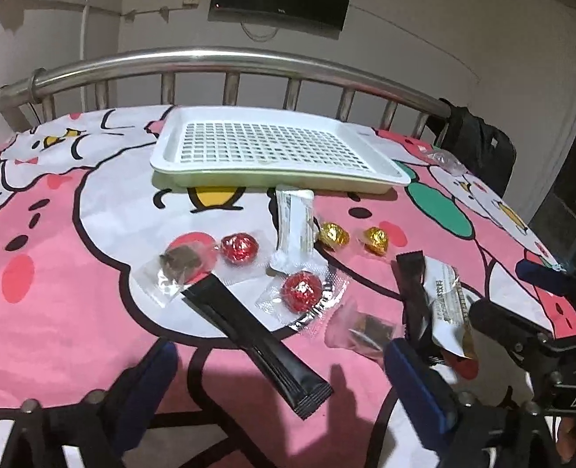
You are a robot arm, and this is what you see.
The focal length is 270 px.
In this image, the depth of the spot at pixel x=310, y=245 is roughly 23.5 centimetres.
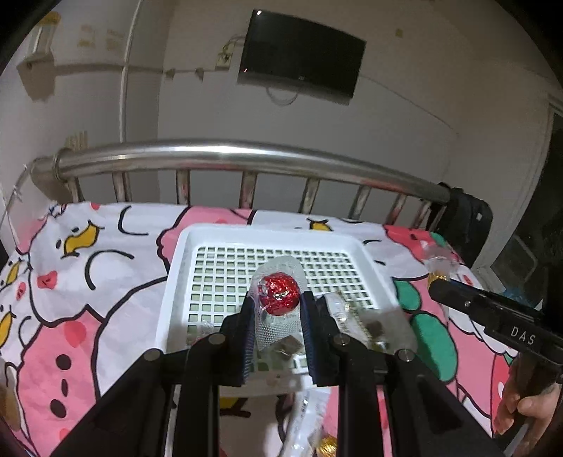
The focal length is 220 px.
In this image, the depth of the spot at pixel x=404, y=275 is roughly 39.0 centimetres.
